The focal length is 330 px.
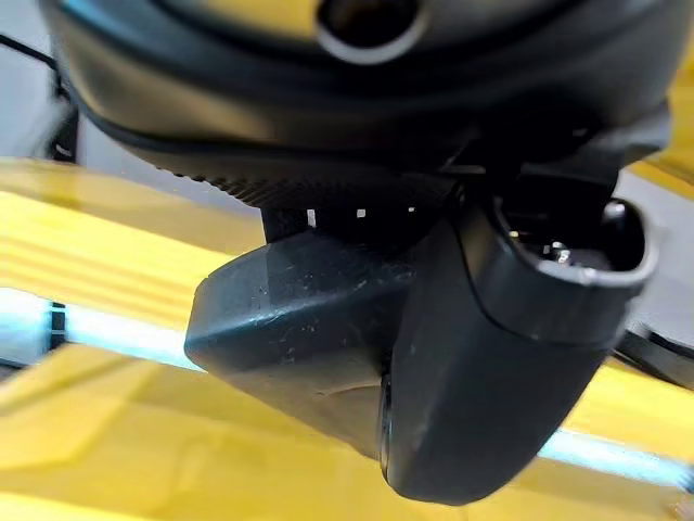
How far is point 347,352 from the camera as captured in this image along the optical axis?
0.086 m

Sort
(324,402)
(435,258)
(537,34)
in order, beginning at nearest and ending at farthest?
(537,34) → (435,258) → (324,402)

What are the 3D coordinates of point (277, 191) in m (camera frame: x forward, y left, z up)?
(0.071, 0.018, 0.019)

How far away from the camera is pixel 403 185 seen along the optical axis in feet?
0.213

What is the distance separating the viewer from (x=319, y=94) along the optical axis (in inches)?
1.91

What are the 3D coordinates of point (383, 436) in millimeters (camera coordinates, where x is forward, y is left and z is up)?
(97, -7, -46)

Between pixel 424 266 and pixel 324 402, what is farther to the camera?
pixel 324 402

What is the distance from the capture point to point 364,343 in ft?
0.277

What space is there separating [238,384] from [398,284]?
6.0 cm

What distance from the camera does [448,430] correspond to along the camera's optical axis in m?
0.076

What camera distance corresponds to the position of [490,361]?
6.4 centimetres

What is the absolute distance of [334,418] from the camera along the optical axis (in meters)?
0.107

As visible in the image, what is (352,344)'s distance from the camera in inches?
3.33

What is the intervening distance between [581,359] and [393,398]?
0.148 feet

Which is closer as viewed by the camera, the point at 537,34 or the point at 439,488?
the point at 537,34

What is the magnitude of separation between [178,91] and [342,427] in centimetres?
10.0

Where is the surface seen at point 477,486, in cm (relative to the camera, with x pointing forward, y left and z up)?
(8.5, -3.0, -5.3)

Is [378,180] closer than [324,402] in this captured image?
Yes

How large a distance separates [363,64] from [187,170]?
0.038 m

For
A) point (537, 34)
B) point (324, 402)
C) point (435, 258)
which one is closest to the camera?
point (537, 34)

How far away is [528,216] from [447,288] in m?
0.020

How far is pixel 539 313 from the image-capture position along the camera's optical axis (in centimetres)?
5.6
